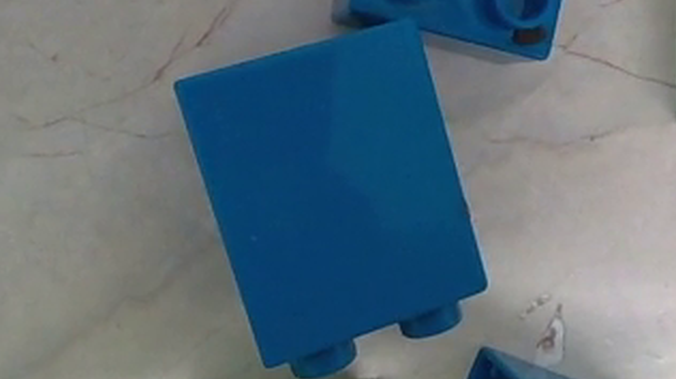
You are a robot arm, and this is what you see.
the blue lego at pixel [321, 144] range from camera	4in
